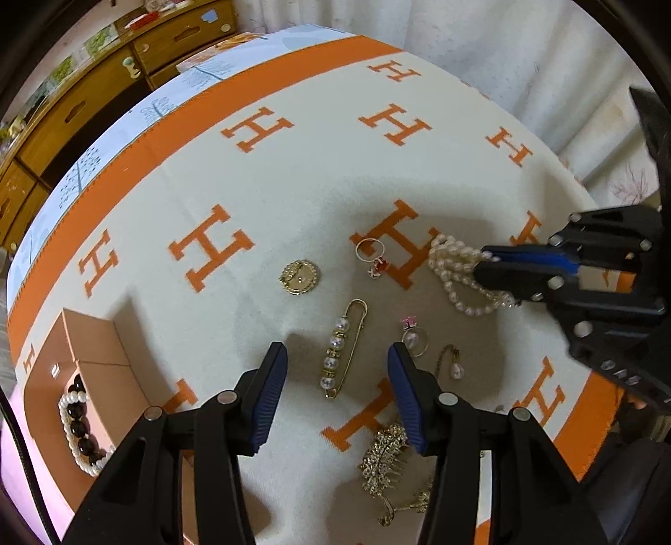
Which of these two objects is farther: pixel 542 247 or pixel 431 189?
pixel 431 189

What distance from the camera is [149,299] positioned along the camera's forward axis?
136mm

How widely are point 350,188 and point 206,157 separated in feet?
0.39

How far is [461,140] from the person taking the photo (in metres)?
0.18

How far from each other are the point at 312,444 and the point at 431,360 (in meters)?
0.08

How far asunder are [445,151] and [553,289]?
5.42 inches

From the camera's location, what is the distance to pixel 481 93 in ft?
0.68

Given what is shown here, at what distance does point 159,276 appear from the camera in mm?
141

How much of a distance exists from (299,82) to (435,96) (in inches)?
5.44

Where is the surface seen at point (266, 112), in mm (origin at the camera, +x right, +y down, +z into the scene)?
(-58, -150, 182)

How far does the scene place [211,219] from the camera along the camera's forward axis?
15.2 cm

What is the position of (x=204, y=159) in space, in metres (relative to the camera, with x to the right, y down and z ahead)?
(-0.101, -0.099, 0.167)

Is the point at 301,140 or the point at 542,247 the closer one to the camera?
the point at 542,247

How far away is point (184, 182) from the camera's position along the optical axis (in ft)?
0.53

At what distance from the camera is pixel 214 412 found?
67 mm

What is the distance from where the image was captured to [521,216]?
0.16m

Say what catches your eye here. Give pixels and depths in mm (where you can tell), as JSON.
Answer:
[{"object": "pearl safety-pin brooch", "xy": [342, 348], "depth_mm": 132}, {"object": "pearl drop earring", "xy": [453, 362], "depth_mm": 130}, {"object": "tan jewelry box", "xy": [98, 356]}, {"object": "pearl ring", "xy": [413, 335]}, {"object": "red-stone ring", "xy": [373, 255]}, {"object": "gold rhinestone comb", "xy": [384, 459], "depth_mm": 112}]

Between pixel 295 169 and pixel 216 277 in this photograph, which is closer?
pixel 216 277
